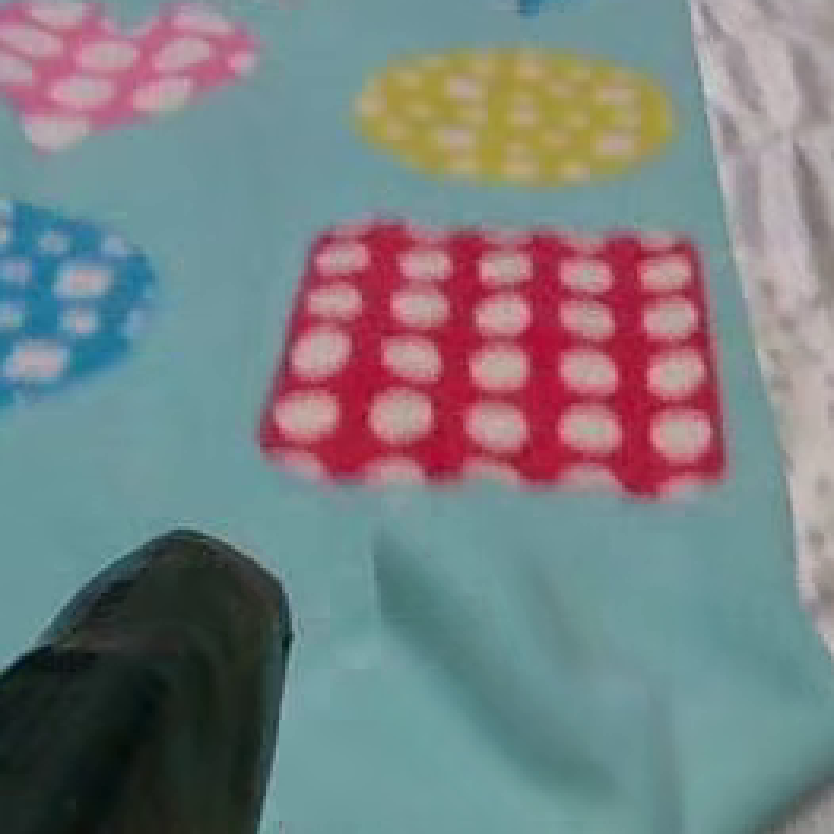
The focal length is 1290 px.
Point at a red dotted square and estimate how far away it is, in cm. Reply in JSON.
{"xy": [537, 359], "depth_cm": 40.8}
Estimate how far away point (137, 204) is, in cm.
45.7
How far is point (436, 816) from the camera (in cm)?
27.2
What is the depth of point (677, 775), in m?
0.288
